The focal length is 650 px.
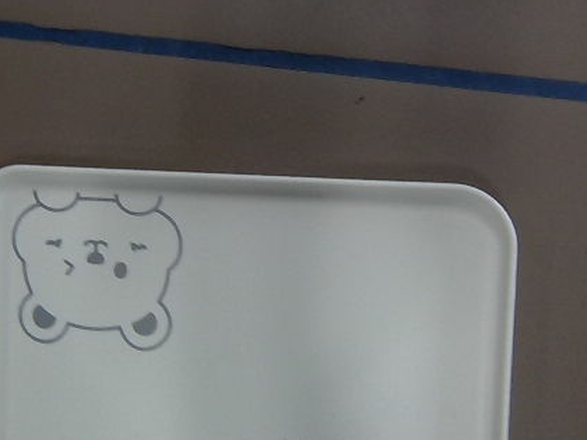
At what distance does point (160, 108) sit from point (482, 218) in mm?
192

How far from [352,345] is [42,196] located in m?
0.202

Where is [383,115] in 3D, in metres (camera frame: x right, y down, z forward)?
(0.050, -0.058, 0.364)

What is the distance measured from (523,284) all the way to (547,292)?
0.043ft

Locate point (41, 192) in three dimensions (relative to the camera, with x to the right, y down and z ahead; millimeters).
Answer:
(-150, -17, 376)

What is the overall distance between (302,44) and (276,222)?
0.335ft

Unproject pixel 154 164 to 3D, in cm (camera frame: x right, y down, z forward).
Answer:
(-8.1, -3.3, 37.2)

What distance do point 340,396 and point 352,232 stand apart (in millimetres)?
93

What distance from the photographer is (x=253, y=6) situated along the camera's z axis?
0.367 m

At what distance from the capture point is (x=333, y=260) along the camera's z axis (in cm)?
36.7

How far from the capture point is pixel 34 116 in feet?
1.237

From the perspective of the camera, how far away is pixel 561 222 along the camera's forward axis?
359 millimetres

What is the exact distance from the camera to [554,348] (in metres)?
0.361

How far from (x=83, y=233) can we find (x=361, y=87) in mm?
182

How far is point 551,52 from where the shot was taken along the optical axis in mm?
357

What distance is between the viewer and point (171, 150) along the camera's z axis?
372 mm

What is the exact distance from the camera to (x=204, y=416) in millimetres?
374

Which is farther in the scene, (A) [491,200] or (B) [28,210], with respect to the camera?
(B) [28,210]

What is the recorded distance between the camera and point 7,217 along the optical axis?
0.377 meters
